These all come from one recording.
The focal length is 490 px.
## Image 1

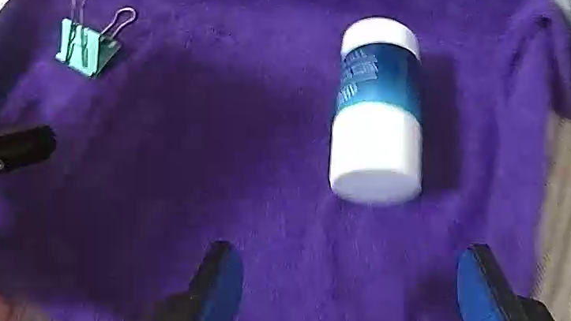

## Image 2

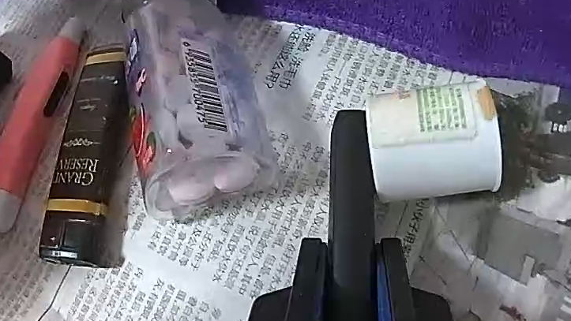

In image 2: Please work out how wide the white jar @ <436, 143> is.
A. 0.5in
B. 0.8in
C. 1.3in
C
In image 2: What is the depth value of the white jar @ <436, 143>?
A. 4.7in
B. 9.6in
A
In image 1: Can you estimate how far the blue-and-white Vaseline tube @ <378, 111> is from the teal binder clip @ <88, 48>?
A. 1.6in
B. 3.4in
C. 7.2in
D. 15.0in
C
